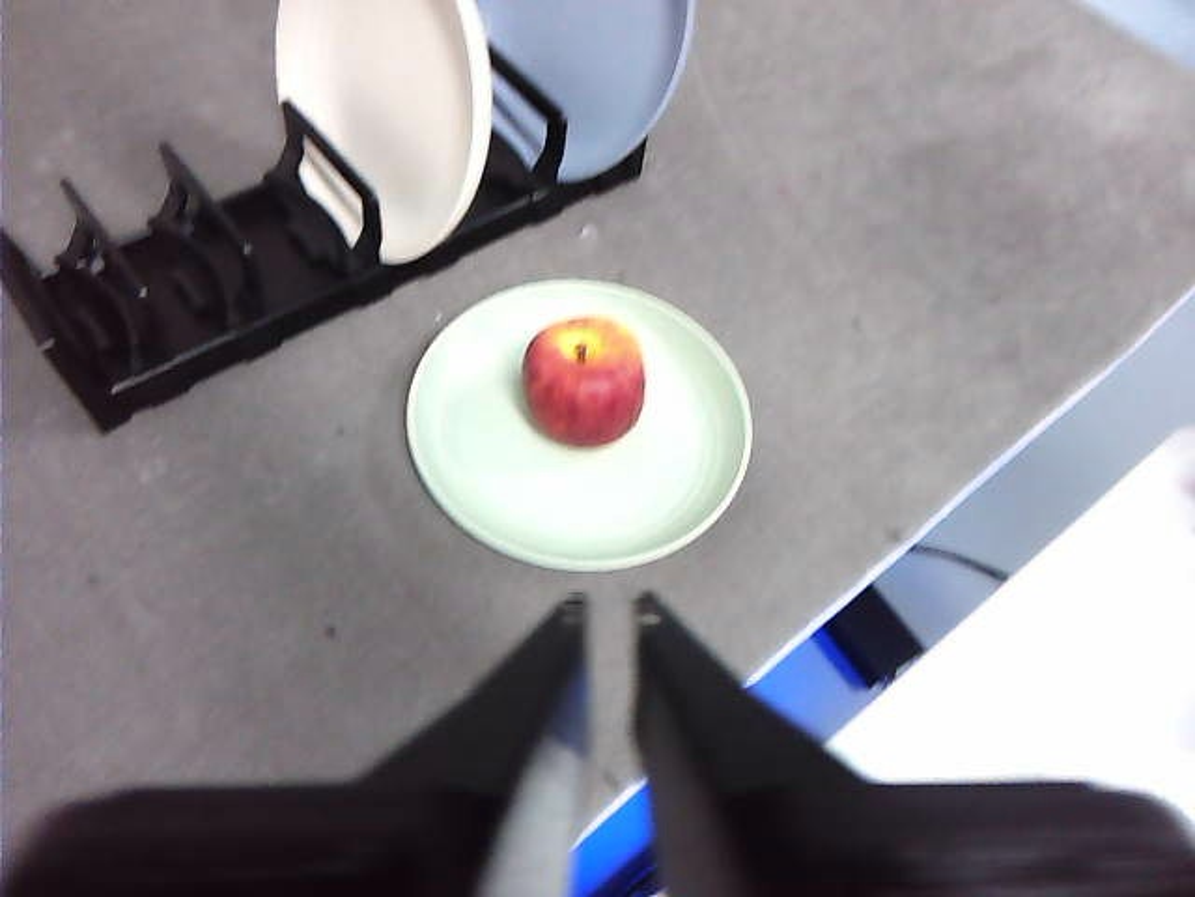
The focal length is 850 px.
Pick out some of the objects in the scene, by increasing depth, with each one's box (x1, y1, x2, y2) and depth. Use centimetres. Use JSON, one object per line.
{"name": "red apple", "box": [523, 318, 644, 447], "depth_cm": 47.0}
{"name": "light green plate", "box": [407, 280, 751, 572], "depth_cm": 48.9}
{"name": "white plate", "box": [276, 0, 493, 263], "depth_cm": 51.2}
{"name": "black dish rack", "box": [0, 50, 646, 432], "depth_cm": 51.6}
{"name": "white plate", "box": [480, 0, 695, 181], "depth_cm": 56.2}

